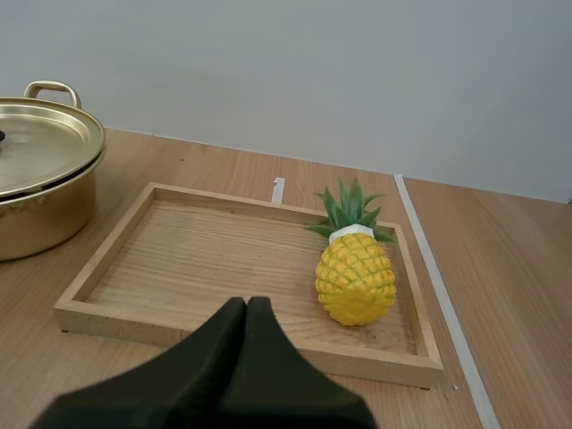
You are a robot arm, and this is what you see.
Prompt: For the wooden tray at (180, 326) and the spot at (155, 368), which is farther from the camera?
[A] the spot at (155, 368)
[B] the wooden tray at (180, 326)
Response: [B]

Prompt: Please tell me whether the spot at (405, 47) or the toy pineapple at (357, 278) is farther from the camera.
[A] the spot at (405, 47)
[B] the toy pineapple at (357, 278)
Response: [A]

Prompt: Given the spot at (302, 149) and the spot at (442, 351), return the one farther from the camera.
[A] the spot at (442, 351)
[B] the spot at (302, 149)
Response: [B]

